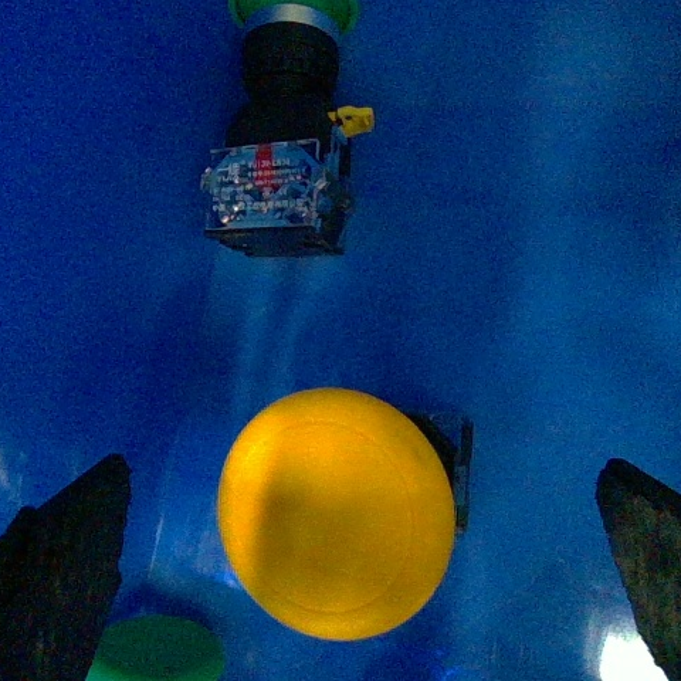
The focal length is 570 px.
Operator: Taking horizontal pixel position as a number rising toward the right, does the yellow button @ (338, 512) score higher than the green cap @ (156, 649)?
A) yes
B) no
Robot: A
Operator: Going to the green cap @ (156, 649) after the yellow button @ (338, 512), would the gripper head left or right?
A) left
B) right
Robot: A
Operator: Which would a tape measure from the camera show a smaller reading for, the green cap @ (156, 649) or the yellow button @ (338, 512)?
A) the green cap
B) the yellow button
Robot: B
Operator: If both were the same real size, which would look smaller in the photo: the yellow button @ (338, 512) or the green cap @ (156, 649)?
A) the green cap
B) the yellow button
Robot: A
